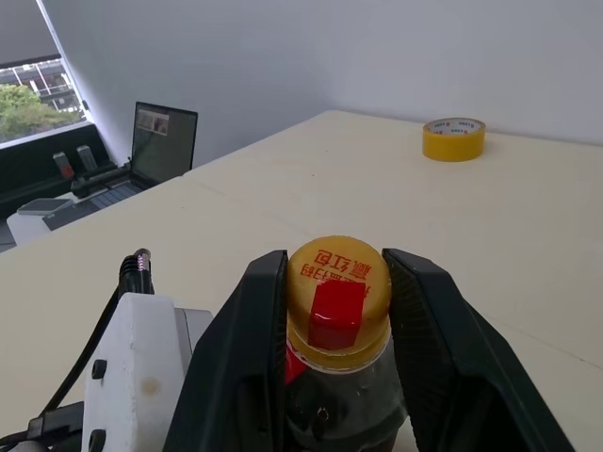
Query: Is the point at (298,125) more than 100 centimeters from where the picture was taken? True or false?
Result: False.
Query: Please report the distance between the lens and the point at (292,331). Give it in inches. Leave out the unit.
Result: 3.7
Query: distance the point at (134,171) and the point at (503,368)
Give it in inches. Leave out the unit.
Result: 41.1
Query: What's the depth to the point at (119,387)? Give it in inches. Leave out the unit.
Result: 4.0
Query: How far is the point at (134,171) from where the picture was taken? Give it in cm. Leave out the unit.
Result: 98.4
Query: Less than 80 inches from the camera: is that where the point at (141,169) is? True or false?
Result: True.
